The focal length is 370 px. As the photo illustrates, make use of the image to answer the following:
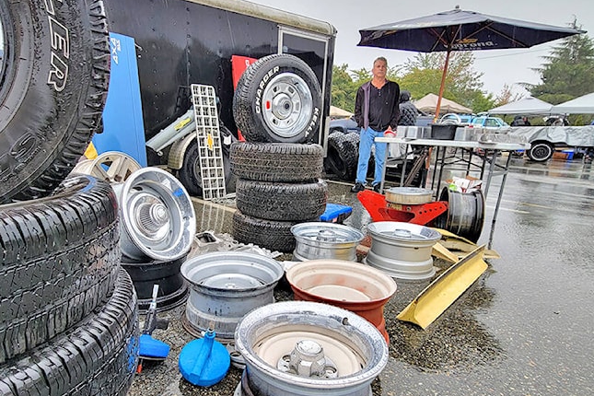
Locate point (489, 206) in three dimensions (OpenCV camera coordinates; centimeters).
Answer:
(300, 18, 647)

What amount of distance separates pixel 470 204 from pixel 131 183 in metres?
3.09

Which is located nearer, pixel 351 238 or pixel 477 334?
pixel 477 334

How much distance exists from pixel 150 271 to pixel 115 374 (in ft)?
3.61

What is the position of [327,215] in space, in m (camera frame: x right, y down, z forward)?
(0.27, 0.18, 3.63)

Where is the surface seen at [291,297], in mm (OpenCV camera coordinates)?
(-47, 676, 2473)

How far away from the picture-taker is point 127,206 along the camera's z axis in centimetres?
199

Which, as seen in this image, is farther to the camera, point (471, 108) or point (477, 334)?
point (471, 108)

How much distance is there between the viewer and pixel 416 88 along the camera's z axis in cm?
3575

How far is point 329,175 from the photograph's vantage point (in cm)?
784

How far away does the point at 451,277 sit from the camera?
2745 mm

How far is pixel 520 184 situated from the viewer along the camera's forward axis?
9044mm

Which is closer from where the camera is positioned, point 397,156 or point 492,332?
point 492,332

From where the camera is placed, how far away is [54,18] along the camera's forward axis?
89 centimetres

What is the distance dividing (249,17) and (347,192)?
10.3ft

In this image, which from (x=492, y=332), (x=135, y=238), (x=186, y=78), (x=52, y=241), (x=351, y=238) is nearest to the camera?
(x=52, y=241)

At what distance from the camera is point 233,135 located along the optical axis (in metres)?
6.13

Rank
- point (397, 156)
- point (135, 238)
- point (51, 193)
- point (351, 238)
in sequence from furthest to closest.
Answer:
point (397, 156) > point (351, 238) > point (135, 238) > point (51, 193)

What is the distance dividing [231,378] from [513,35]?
7723mm

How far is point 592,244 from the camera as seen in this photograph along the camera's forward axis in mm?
4332

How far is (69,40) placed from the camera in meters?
0.91

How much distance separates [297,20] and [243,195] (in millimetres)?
4663

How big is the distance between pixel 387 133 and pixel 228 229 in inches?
121
